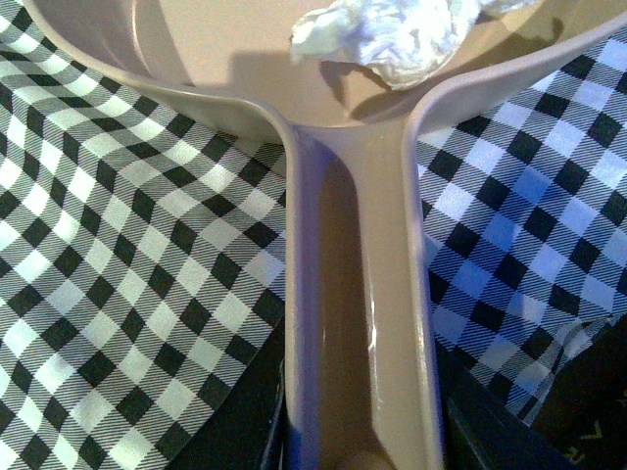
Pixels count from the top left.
The vector from the surface at (395,413) to the dustpan handle at (359,294) has a length of 0.026 m.
In terms of distance to the camera, between the surface at (301,264) and the surface at (44,238) the larger belongs to the surface at (44,238).
For the surface at (192,422) versus the dustpan handle at (359,294), closer to the camera is the dustpan handle at (359,294).
